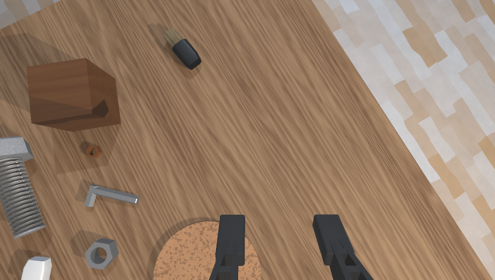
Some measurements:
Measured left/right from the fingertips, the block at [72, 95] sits 137 millimeters to the left.
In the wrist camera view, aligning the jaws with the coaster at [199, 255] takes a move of 53 millimeters to the left and 94 millimeters down.
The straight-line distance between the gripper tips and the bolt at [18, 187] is 201 millimeters.
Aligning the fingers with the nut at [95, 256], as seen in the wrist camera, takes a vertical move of 92 millimeters down.
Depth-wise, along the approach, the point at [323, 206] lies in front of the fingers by 77 millimeters.
